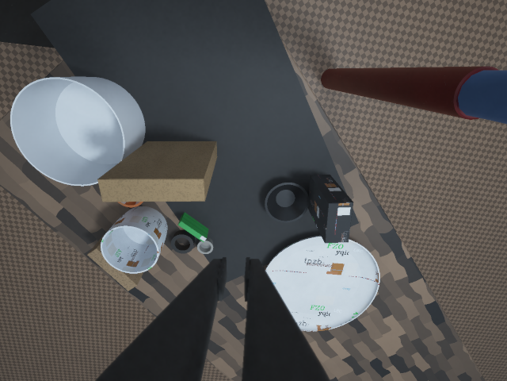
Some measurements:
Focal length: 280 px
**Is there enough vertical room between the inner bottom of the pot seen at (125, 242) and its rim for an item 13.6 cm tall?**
no

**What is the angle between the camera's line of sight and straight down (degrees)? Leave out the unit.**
23

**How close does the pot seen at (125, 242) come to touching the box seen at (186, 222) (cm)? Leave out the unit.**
3.2

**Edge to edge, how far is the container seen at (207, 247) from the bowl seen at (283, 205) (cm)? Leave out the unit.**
13.9

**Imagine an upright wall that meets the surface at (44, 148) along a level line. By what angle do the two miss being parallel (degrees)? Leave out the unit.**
1

